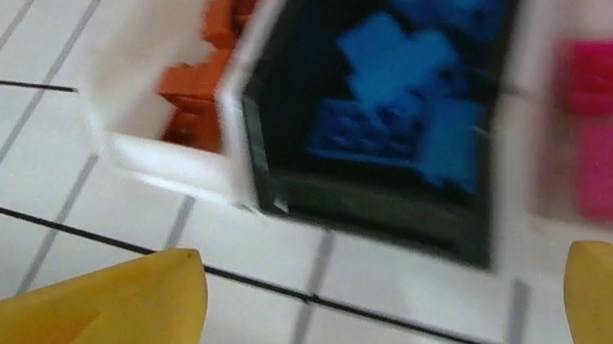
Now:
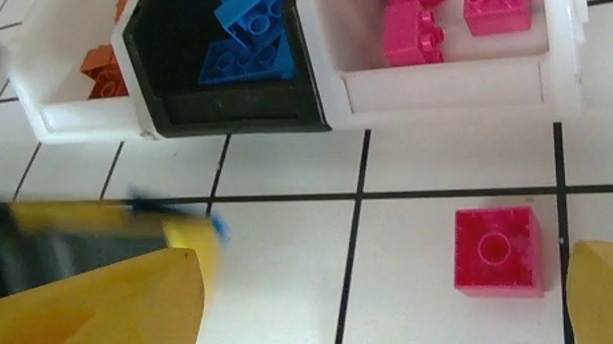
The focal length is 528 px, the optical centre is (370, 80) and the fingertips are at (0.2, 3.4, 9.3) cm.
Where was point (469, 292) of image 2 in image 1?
out of view
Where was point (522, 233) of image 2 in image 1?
out of view
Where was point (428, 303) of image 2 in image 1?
out of view
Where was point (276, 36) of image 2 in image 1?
[419, 118]
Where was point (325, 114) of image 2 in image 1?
[497, 260]
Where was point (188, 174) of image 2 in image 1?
[280, 254]
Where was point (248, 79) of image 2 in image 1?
[378, 166]
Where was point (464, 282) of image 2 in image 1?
out of view
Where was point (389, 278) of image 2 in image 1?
out of view
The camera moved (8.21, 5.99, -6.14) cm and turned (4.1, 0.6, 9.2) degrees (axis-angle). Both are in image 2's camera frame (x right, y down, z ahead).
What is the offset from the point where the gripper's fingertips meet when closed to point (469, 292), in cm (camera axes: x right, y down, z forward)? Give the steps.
In image 1: out of view, so can't triangulate
Depth ≈ 21.3 cm
Right of the camera = (x − centre x) × depth ÷ focal length = (469 − 370) × 21.3 ÷ 528 = 4.0 cm
Down from the camera = (y − centre y) × depth ÷ focal length = (292 − 80) × 21.3 ÷ 528 = 8.6 cm
Offset = (right, down, depth) − fingertips = (4.0, 8.6, 21.3) − (0.2, 3.4, 9.3) = (3.8, 5.2, 12.0) cm
Between the fingers? no
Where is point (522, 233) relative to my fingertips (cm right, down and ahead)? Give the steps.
In image 1: out of view, so can't triangulate
Depth ≈ 20.6 cm
Right of the camera = (x − centre x) × depth ÷ focal length = (522 − 370) × 20.6 ÷ 528 = 5.9 cm
Down from the camera = (y − centre y) × depth ÷ focal length = (233 − 80) × 20.6 ÷ 528 = 6.0 cm
Offset = (right, down, depth) − fingertips = (5.9, 6.0, 20.6) − (0.2, 3.4, 9.3) = (5.7, 2.6, 11.3) cm
Between the fingers? no
